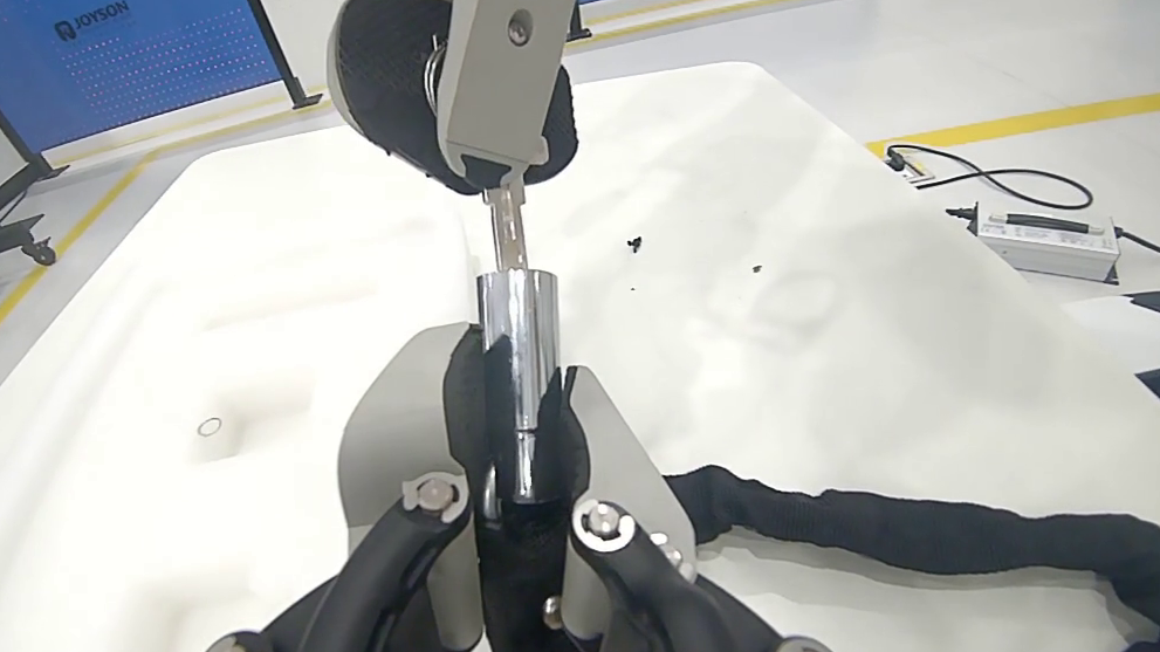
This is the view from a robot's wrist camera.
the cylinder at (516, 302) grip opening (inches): 0.6
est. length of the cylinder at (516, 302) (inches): 2.0
